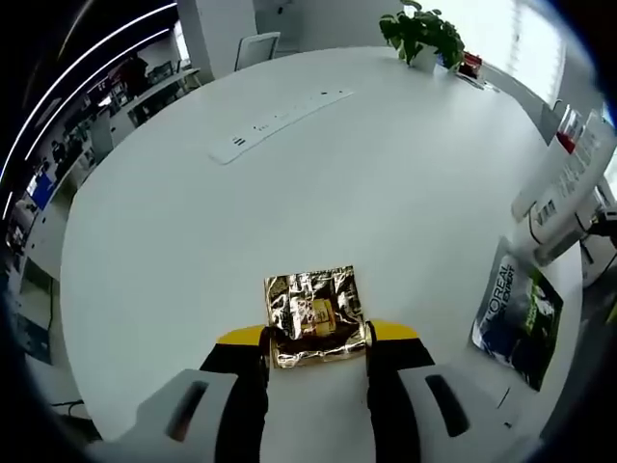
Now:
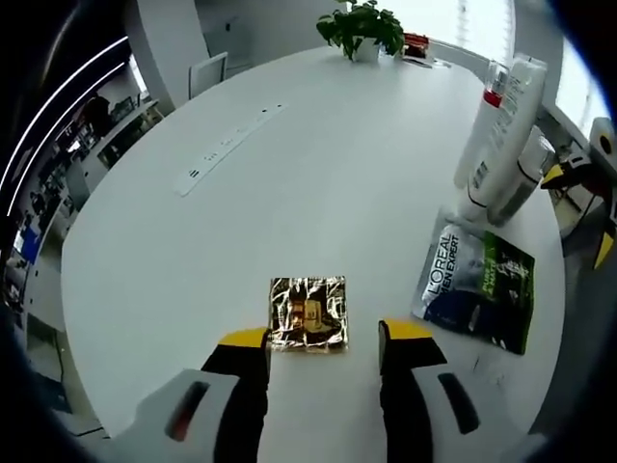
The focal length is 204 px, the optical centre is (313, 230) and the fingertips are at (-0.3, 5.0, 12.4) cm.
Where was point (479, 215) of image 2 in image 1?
[531, 251]
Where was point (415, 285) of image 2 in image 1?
[475, 312]
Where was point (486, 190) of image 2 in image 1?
[548, 229]
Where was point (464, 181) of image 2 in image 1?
[521, 214]
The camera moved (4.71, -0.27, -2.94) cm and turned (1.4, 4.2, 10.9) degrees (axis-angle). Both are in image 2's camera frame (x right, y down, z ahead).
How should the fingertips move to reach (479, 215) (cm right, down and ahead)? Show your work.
Match in image 1: (531, 251)
Lens distortion: too large to triangulate
Depth by eye ~ 16.3 cm
Right of the camera ~ 17.7 cm
Down from the camera ~ -1.6 cm
From the fingertips = (right, down, depth) - fingertips = (17.7, -1.6, 16.3) - (-0.3, 5.0, 12.4) = (18.0, -6.6, 3.9) cm
If I closed now, would that point be between the fingertips? no
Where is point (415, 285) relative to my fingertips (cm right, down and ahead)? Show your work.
Match in image 1: (475, 312)
Lens distortion: too large to triangulate
Depth by eye ~ 15.4 cm
Right of the camera ~ 8.7 cm
Down from the camera ~ 4.7 cm
From the fingertips = (right, down, depth) - fingertips = (8.7, 4.7, 15.4) - (-0.3, 5.0, 12.4) = (9.0, -0.3, 3.0) cm
If I closed now, would that point be between the fingertips? no
